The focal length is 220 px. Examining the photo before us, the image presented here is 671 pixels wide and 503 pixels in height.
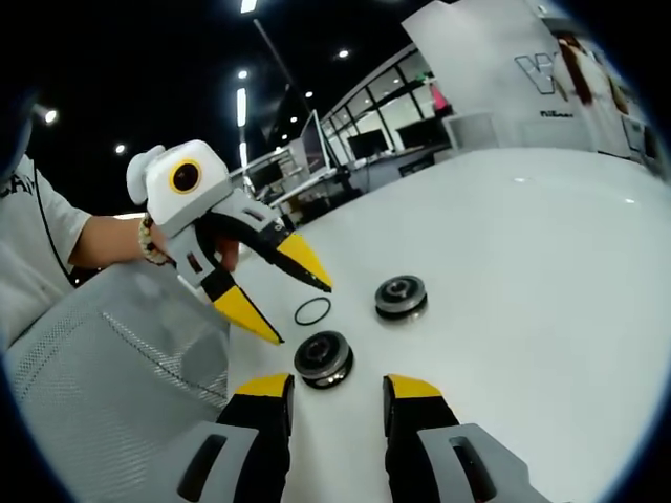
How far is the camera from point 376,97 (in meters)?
3.124

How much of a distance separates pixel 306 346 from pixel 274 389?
0.224 feet

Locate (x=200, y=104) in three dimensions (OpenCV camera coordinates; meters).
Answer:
(-2.008, -2.374, 2.108)

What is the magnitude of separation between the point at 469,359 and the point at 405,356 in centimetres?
4.4

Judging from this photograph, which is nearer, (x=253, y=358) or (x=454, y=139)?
(x=253, y=358)

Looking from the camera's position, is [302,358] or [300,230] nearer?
[302,358]

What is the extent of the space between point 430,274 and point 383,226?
18.6 centimetres

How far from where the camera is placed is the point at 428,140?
2636mm

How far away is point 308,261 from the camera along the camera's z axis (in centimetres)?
15.3

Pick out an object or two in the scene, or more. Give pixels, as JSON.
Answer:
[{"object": "loose black rubber ring", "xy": [311, 310]}]

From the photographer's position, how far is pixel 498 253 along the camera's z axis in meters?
0.181

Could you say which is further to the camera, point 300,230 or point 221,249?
point 300,230

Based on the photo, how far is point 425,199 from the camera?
0.419 meters

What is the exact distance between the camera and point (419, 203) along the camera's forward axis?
1.330 ft

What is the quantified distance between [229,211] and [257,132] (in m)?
4.708

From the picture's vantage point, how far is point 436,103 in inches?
67.67

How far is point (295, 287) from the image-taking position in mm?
302

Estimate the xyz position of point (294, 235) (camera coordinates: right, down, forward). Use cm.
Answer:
(-3.2, -2.3, 15.9)
